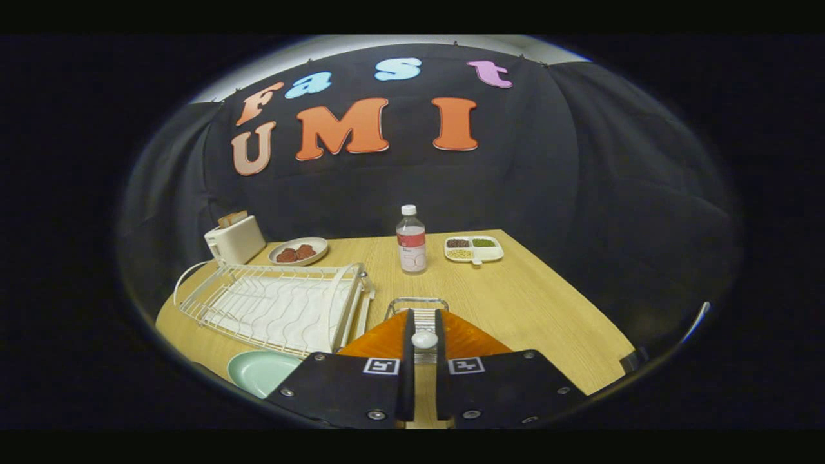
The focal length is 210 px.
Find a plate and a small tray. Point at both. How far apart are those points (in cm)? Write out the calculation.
Plate: pixel (316, 242), depth ≈ 62.3 cm
Small tray: pixel (482, 253), depth ≈ 51.9 cm
Difference across the image ≈ 49.0 cm
Depth difference = 62.3 − 51.9 = 10.4 cm
Straight-line distance = √(difference across the image² + depth difference²) = √(49.0² + 10.4²) = 50.1 cm
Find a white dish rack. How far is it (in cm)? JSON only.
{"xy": [281, 307], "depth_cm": 33.6}
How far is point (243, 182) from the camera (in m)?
0.639
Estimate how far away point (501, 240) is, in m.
0.624
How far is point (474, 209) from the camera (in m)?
0.738
